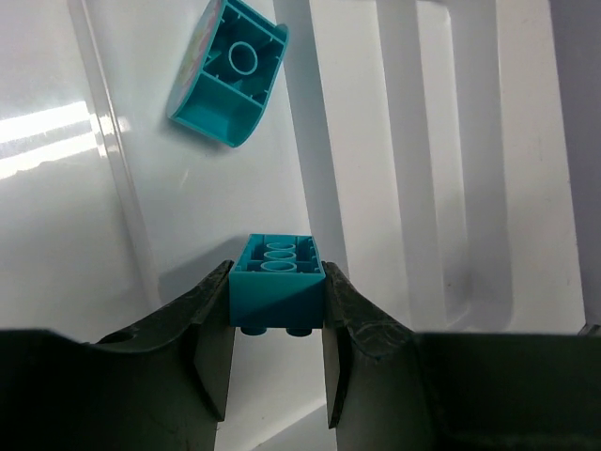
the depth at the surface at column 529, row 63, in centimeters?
34.9
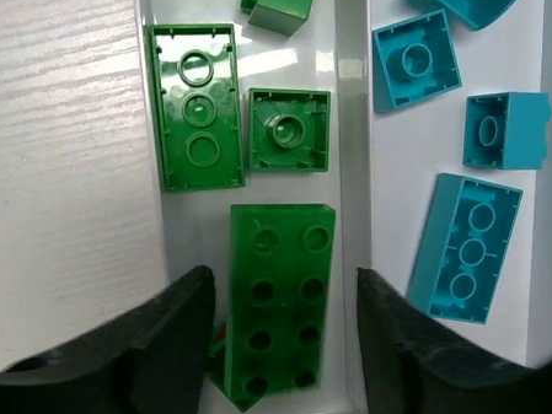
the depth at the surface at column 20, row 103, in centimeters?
19.6
